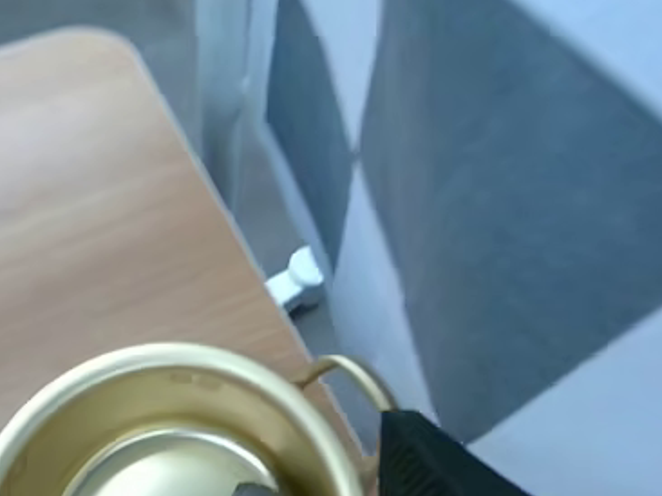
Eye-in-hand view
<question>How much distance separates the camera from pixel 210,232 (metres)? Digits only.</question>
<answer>0.430</answer>
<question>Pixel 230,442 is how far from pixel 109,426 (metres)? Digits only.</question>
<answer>0.062</answer>
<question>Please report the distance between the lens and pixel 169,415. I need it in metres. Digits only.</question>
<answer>0.346</answer>
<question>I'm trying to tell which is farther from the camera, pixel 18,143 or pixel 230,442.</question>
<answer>pixel 18,143</answer>
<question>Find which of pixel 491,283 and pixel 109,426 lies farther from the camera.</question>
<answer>pixel 109,426</answer>
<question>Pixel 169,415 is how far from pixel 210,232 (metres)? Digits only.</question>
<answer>0.126</answer>
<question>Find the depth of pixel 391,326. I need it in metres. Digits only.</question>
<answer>0.350</answer>
